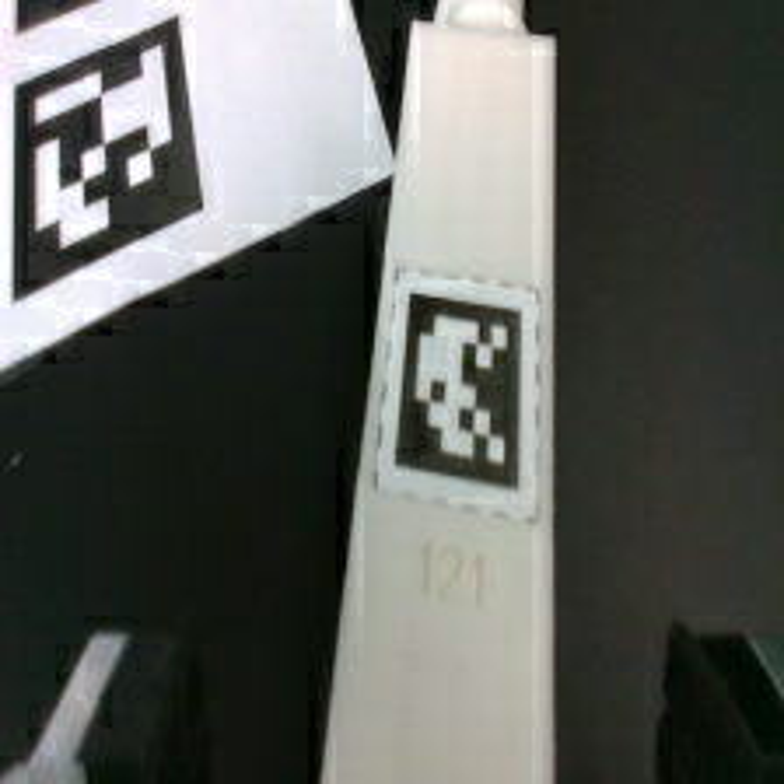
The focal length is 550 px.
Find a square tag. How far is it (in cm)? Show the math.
Location: (460, 411)
Opposite edges: (387, 389), (537, 400)
Size in the image = sqrt((537 - 387)^2 + (400 - 389)^2) = 150 px
True size ≈ 2.5 cm
Depth = focal length * true size / size in the image = 550 * 2.5 / 150 = 9.2 cm
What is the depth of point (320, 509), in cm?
11.9
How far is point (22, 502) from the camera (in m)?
0.122
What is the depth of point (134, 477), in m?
0.123
